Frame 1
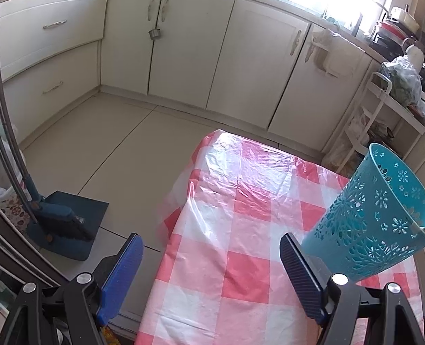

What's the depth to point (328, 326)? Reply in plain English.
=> The depth is 4.5 centimeters.
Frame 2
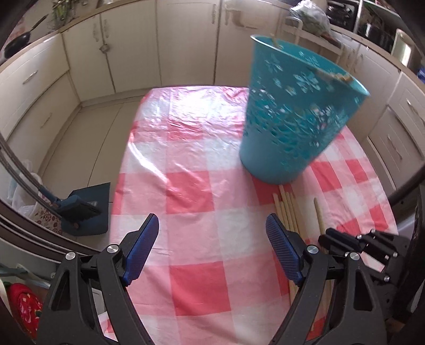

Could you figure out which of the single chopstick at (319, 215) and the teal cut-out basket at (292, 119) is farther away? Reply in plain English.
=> The single chopstick sits farther back.
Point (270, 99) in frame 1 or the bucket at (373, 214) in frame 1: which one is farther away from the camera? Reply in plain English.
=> Looks like point (270, 99) in frame 1.
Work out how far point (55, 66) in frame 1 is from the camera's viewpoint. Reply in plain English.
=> I'd say 70.9 centimeters.
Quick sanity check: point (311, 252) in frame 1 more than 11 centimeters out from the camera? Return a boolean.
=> true
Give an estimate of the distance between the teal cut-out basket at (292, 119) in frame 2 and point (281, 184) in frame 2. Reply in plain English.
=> It's about 10.8 centimeters.
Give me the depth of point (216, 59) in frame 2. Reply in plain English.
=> I'd estimate 86.6 centimeters.
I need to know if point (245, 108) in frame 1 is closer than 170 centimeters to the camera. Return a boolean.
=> true
